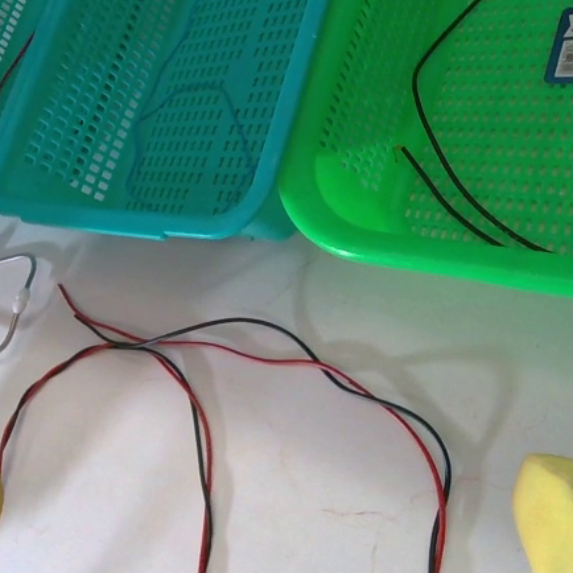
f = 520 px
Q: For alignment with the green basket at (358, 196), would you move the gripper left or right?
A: right
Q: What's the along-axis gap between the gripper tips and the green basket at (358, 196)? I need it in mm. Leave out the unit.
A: 248
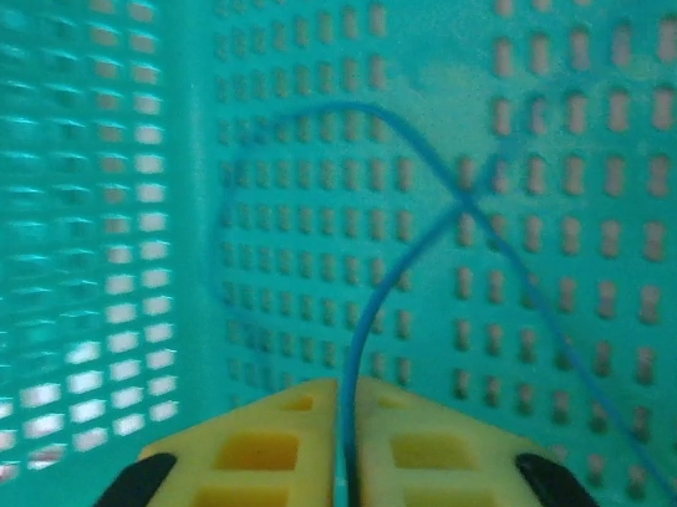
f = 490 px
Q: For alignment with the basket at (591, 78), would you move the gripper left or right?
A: right
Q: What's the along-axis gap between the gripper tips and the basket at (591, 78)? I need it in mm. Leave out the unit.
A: 50
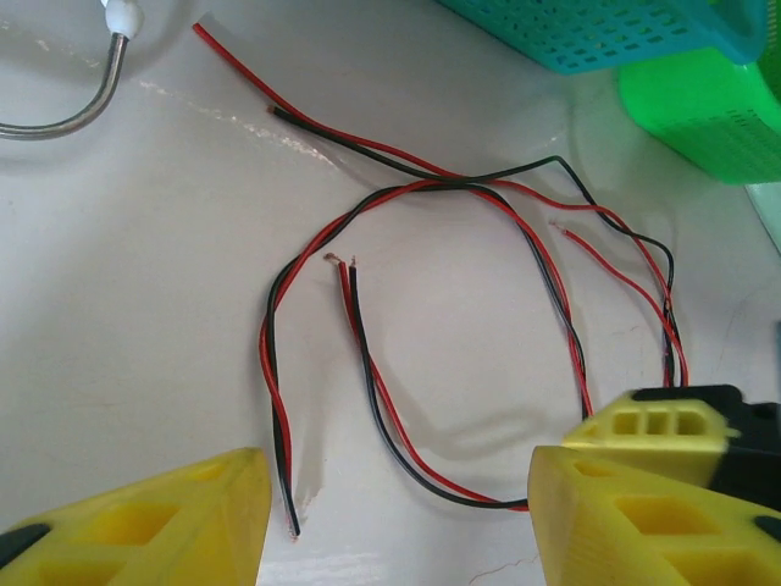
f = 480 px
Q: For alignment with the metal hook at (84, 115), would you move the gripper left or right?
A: left
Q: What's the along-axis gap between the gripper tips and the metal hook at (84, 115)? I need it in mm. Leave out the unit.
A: 106
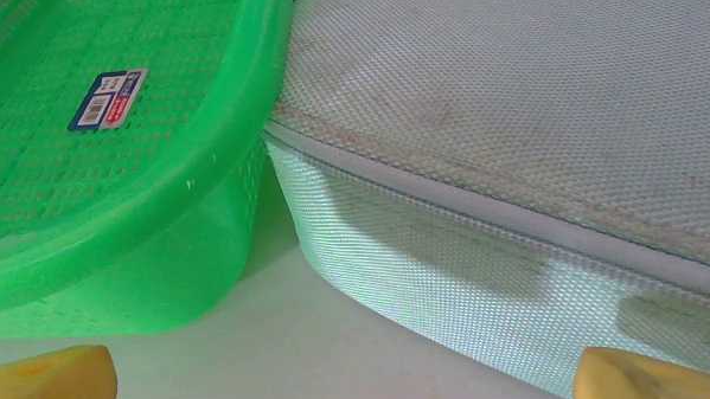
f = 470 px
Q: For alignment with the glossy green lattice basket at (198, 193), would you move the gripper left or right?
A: left
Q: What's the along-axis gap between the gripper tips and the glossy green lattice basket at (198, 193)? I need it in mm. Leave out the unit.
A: 18
